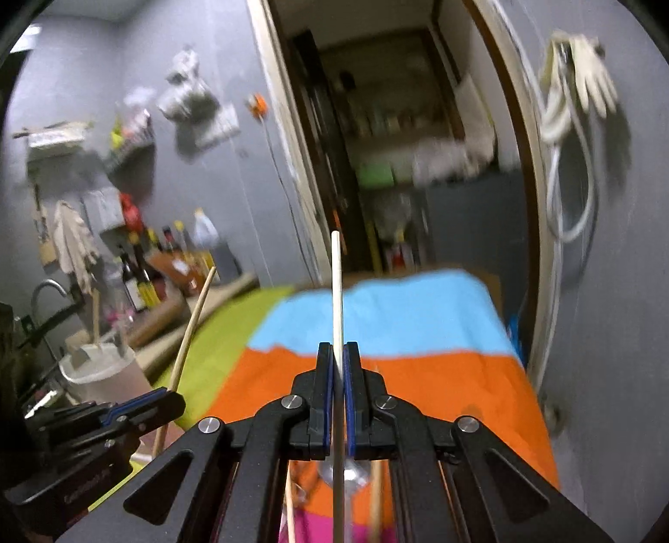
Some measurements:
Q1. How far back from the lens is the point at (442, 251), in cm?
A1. 104.5 cm

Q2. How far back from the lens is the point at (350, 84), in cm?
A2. 164.2 cm

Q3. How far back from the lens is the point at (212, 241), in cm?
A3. 75.5 cm

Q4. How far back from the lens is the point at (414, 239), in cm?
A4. 161.9 cm

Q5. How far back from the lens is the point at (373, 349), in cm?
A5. 31.5 cm

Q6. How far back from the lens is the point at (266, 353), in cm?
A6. 34.8 cm

